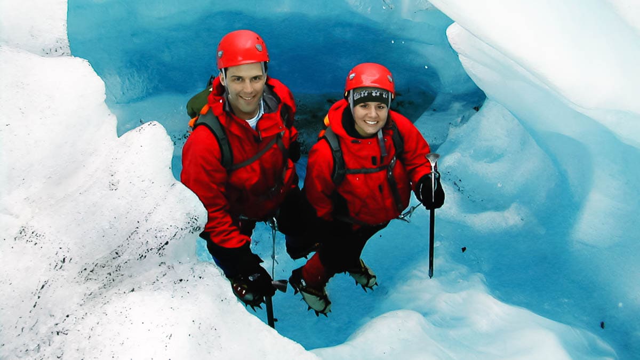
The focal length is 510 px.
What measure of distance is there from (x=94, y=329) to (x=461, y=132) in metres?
2.47

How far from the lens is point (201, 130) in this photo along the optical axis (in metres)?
1.84

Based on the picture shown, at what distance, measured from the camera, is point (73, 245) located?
1374 mm

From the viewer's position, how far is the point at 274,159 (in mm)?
2055

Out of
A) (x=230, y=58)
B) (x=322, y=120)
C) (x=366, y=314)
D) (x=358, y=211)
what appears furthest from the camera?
(x=322, y=120)

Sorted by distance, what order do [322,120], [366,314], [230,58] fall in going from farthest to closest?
[322,120], [366,314], [230,58]

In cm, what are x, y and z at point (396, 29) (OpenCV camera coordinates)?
(46, -90, 306)

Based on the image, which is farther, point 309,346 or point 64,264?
point 309,346

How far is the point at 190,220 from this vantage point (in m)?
1.50

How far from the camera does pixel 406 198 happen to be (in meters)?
2.19

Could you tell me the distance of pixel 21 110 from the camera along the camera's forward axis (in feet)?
4.94

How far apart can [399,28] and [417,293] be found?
1.56m

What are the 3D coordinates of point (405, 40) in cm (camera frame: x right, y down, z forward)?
(52, -85, 313)

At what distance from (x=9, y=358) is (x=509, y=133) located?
2.59 metres

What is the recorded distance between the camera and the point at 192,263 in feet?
4.95

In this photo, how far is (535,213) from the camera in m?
2.62

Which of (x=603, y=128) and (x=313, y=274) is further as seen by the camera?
(x=313, y=274)

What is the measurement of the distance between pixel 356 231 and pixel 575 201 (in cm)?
103

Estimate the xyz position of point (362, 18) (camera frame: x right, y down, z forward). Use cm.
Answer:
(25, -95, 303)

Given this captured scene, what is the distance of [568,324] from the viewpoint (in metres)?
2.15

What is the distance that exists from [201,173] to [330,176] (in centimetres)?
50

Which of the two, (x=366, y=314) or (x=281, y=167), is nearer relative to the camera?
(x=281, y=167)

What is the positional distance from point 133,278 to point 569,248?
191 cm
